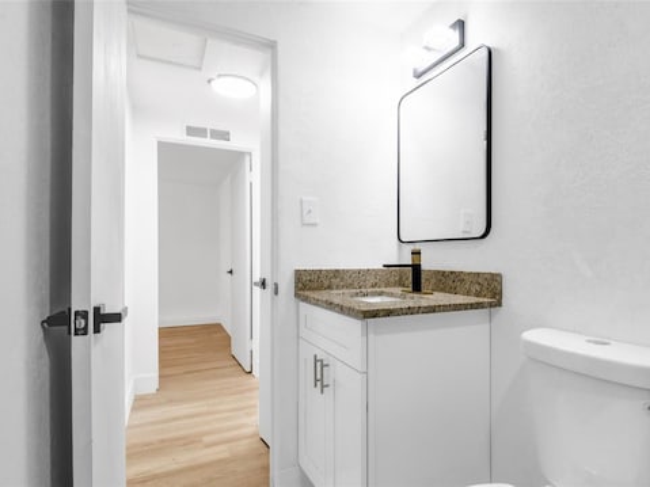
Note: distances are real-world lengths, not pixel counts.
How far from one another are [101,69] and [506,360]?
1471mm

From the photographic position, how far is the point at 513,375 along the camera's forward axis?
1285 mm

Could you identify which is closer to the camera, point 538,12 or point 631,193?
point 631,193

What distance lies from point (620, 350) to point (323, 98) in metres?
1.54

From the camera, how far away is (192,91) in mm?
2796

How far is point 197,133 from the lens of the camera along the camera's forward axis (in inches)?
125

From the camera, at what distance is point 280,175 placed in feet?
5.82

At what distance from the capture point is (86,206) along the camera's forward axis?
89 cm

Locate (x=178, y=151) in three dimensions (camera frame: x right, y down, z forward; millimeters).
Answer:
(-1465, -940, 4170)

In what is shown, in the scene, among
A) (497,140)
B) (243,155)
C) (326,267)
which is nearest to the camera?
(497,140)

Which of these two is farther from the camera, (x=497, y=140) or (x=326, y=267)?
(x=326, y=267)

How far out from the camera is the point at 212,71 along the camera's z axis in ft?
8.17

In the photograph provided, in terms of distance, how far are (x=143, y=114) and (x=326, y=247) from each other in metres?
2.05

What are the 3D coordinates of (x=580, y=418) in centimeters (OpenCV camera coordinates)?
(60, 41, 86)

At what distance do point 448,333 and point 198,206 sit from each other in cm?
534

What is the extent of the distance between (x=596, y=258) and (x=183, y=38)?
7.05 ft

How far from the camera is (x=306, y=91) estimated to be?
182 cm

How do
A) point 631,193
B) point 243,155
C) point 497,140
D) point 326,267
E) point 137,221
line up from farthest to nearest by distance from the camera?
point 243,155
point 137,221
point 326,267
point 497,140
point 631,193

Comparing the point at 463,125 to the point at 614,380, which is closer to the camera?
the point at 614,380

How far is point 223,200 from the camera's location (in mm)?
5510

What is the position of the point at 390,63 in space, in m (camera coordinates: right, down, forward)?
(0.34, -0.93, 1.98)

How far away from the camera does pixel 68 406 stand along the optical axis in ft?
3.66

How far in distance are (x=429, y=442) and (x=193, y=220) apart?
540 cm
